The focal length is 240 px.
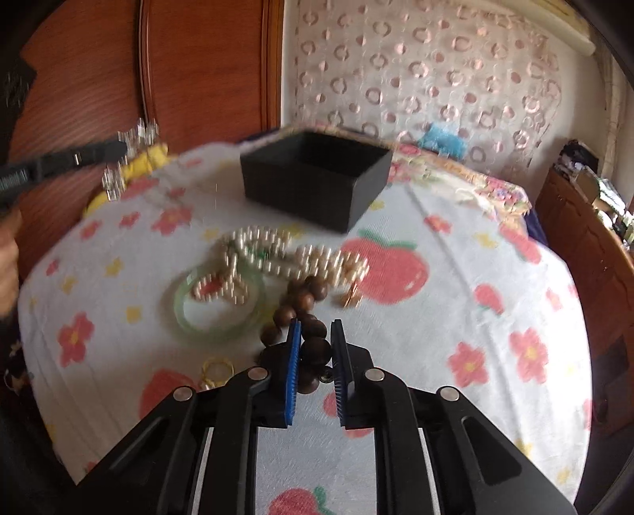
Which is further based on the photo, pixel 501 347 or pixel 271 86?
pixel 271 86

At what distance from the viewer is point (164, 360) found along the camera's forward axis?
0.430 feet

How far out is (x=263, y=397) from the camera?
0.070m

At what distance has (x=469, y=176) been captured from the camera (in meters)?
1.024

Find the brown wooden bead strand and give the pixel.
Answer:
[305, 313]

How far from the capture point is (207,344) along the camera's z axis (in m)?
0.143

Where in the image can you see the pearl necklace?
[285,254]

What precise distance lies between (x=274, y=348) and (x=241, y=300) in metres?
0.084

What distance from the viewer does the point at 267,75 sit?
1010 mm

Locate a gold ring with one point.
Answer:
[216,369]

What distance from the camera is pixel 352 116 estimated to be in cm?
179.6

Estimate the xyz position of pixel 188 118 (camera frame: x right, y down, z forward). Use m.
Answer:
(-0.521, -0.608, 0.760)

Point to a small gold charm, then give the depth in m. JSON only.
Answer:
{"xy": [351, 299], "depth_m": 0.171}

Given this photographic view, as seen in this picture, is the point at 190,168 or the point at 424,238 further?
the point at 190,168

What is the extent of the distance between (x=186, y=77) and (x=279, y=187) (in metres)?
0.918

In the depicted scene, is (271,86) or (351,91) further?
(351,91)

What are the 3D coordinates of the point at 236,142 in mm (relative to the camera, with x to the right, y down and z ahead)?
(-392, -616, 1045)

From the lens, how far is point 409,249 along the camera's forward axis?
0.216m

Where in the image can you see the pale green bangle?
(220, 309)

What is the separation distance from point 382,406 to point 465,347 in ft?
0.397

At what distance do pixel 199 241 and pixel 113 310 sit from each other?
0.106 meters

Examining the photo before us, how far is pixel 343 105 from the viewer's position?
1756 mm
